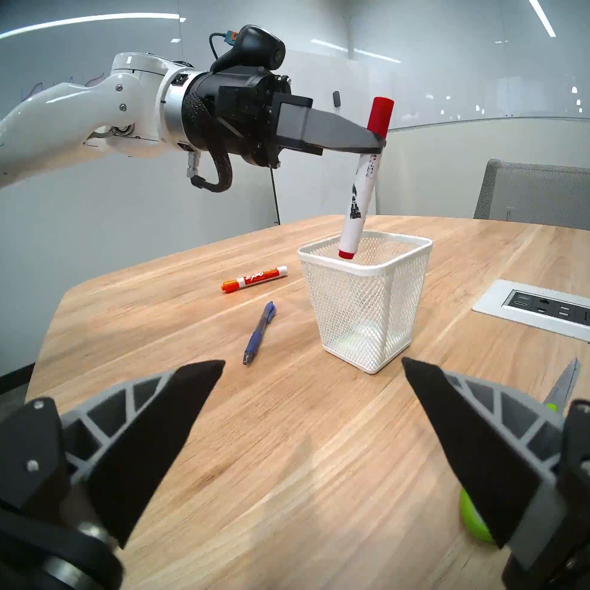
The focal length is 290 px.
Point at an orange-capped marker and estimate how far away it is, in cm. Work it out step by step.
Position in the image: (254, 278)
Edge pixels: (221, 289), (287, 271)
Size in pixels = sqrt((287 - 221)**2 + (289 - 271)**2) = 68 px
True size ~ 12.0 cm
Distance from the camera = focal length * true size / size in pixels = 290 * 12.0 / 68 = 51.2 cm
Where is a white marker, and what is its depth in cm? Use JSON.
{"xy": [364, 189], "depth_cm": 23.7}
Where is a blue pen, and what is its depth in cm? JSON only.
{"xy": [260, 331], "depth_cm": 34.2}
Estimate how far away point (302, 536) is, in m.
0.142
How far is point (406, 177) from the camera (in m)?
2.699
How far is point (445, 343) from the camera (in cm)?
29.4
